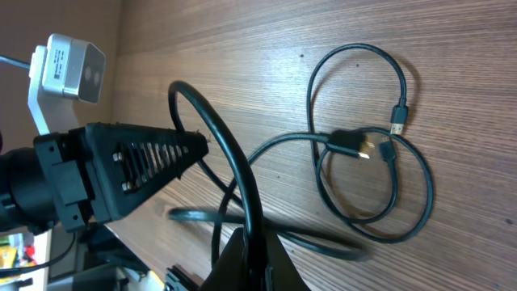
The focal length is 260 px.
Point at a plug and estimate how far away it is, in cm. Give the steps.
Location: (347, 142)
Edge pixels: (329, 137), (373, 148)
Size in the image = √((373 − 329)² + (148 − 137)²) = 45 px
Physical size ≈ 5.3 cm
Depth = focal length × physical size / size in the image = 260 × 5.3 / 45 = 30.6 cm
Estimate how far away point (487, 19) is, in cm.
25.0
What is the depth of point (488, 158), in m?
0.25
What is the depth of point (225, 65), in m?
0.47
